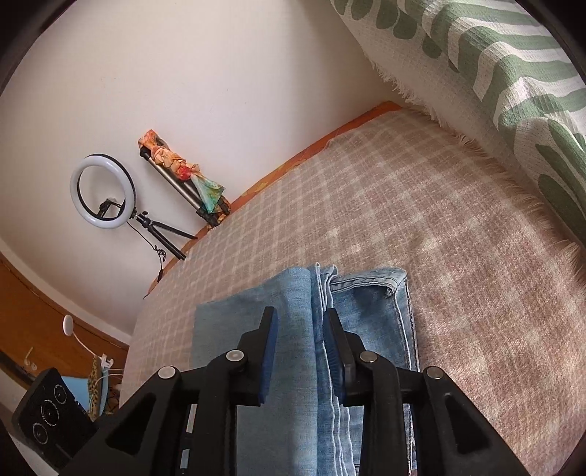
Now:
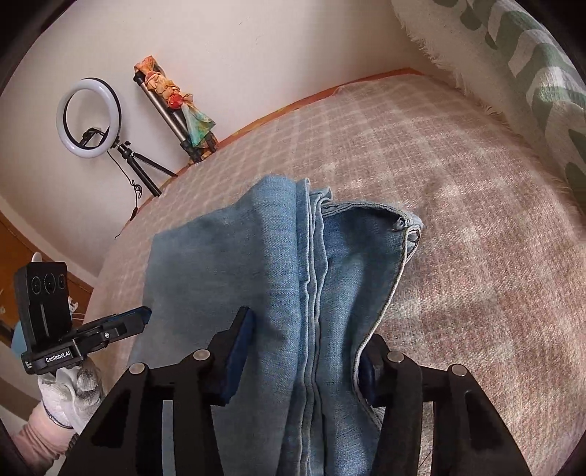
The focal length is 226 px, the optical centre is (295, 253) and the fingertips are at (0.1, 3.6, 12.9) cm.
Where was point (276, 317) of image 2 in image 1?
[298, 365]
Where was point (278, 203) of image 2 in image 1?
[297, 289]
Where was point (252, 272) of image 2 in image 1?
[281, 336]
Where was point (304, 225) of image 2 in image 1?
[318, 301]
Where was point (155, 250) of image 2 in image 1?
[199, 318]
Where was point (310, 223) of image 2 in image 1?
[322, 299]
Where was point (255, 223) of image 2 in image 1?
[282, 302]
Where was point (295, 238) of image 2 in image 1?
[311, 313]
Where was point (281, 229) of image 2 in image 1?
[300, 306]
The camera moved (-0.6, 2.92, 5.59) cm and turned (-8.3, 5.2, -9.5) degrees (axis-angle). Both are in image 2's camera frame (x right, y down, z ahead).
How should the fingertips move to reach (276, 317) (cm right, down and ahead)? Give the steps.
Match in image 1: (298, 365)
Lens distortion: too large to triangulate
Depth ≈ 9.6 cm
Right of the camera = (x - centre x) * depth / focal length = (276 - 295) * 9.6 / 226 = -0.8 cm
Down from the camera = (y - centre y) * depth / focal length = (317 - 253) * 9.6 / 226 = 2.7 cm
Offset = (right, down, depth) - fingertips = (-0.8, 2.7, 9.6) - (0.1, 3.6, 12.9) = (-0.9, -0.9, -3.3) cm
Between the fingers? maybe
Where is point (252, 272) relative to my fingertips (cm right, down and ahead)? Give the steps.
Match in image 1: (281, 336)
Lens distortion: too large to triangulate
Depth ≈ 11.3 cm
Right of the camera = (x - centre x) * depth / focal length = (252 - 295) * 11.3 / 226 = -2.2 cm
Down from the camera = (y - centre y) * depth / focal length = (272 - 253) * 11.3 / 226 = 1.0 cm
Offset = (right, down, depth) - fingertips = (-2.2, 1.0, 11.3) - (0.1, 3.6, 12.9) = (-2.3, -2.6, -1.6) cm
Between the fingers? no
